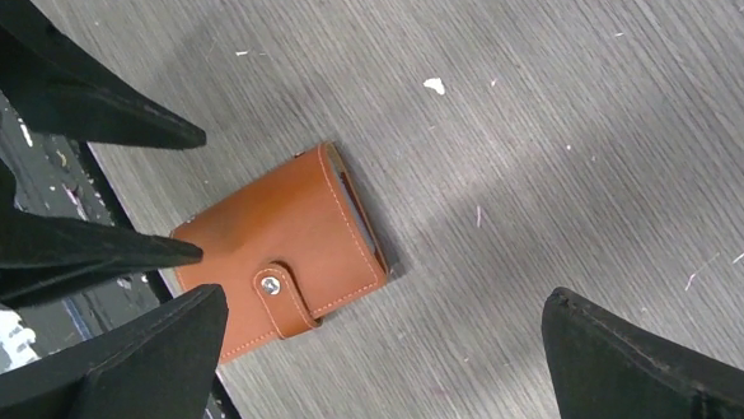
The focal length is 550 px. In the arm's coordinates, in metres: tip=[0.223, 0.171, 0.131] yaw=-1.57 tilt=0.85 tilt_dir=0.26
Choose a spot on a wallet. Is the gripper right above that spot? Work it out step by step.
Wallet: pixel (286, 241)
Where the gripper would land: (453, 255)
Gap right in the image ≈ -0.078 m
Gap up in the image ≈ 0.006 m
Image right, in the arm's axes = (cos(yaw), sin(yaw)) = (cos(-1.57), sin(-1.57)) = (0.001, -1.000)
Image up, in the arm's axes = (-sin(yaw), cos(yaw)) = (1.000, 0.001)
Move = gap right × image right + gap up × image up = -0.078 × (0.001, -1.000) + 0.006 × (1.000, 0.001) = (0.006, 0.078) m
Goal = tip + move = (0.223, 0.171) + (0.006, 0.078) = (0.229, 0.249) m
Distance to move = √(0.006² + 0.078²) = 0.078 m
Lined up (within 0.02 m)? 0.078 ≥ 0.02, so no
